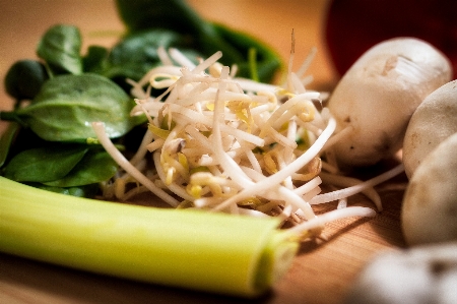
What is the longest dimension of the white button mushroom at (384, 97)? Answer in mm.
62 mm

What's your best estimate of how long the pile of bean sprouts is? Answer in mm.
122 mm

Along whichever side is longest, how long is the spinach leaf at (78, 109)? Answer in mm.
55 mm

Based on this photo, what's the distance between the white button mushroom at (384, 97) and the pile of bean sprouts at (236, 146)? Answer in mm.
65 mm

